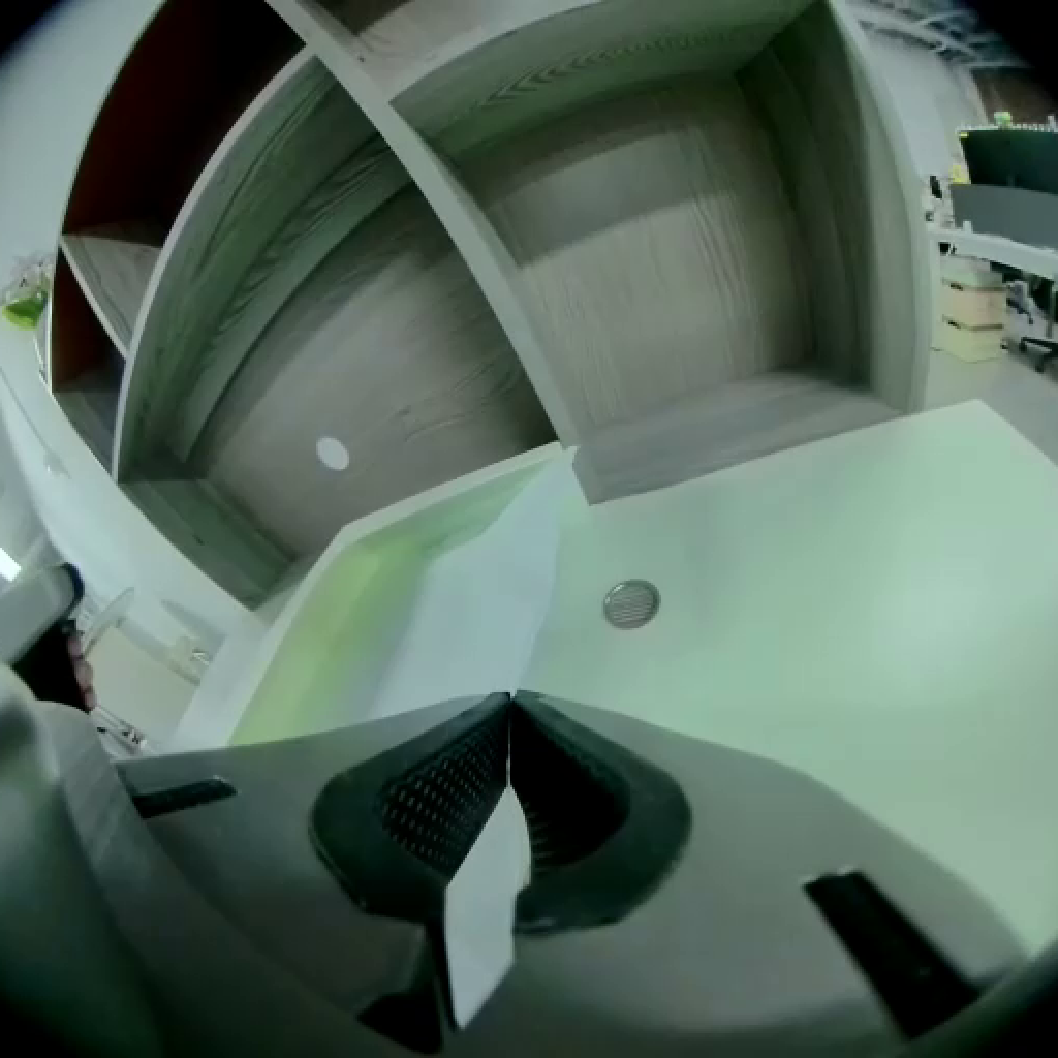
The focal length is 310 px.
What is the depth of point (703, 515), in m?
0.16
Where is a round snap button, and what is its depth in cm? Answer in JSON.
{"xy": [633, 602], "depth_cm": 14.9}
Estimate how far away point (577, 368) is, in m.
0.27
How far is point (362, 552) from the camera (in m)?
0.25
